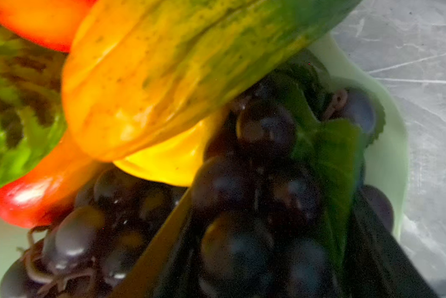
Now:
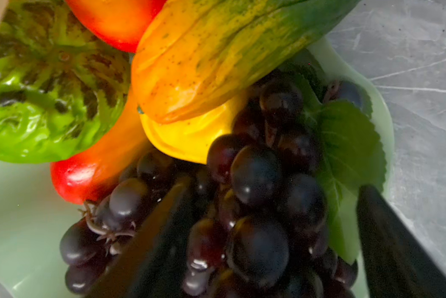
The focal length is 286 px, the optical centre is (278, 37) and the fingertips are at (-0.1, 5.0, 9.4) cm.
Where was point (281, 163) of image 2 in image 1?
[272, 231]
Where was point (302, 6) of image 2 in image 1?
out of view
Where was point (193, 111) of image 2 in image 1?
[146, 144]
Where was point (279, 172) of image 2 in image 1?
[270, 246]
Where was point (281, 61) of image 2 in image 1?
[269, 70]
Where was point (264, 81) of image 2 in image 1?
[248, 93]
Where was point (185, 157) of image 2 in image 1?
[152, 178]
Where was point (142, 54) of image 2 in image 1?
[71, 65]
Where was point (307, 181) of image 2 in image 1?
[308, 252]
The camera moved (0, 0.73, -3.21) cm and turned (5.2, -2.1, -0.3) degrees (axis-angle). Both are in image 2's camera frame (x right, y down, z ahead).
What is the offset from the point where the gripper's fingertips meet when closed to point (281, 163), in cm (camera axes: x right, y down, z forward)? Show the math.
In image 1: (272, 231)
Lens distortion: small
With the camera's turn undone = (272, 231) rotated by (-5.2, 2.1, 0.3) degrees = (281, 271)
Parallax in y = 271 - 163 = 108 px
Pixels from centre = 271 - 37 = 234 px
Depth = (focal length * move down - pixels from centre * move ahead) / parallax = (286 * 0.73 - 234 * (-3.21)) / 108 = (208.78 - (-751.14)) / 108 = 959.92 / 108 = 8.9 cm
Right of the camera: about 0.1 cm
Down from the camera: about 3.7 cm
From the fingertips = (right, down, depth) - fingertips = (0.1, 3.7, 8.9) - (-0.1, 5.0, 9.4) = (0.2, -1.3, -0.5) cm
Between the fingers? maybe
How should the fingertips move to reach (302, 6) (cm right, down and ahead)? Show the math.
In image 1: out of view, so can't triangulate
Estimated depth: about 9.9 cm
Right of the camera = (x - centre x) * depth / focal length = (302 - 278) * 9.9 / 286 = 0.8 cm
Down from the camera = (y - centre y) * depth / focal length = (6 - 37) * 9.9 / 286 = -1.1 cm
From the fingertips = (right, down, depth) - fingertips = (0.8, -1.1, 9.9) - (-0.1, 5.0, 9.4) = (0.9, -6.1, 0.5) cm
Between the fingers? no
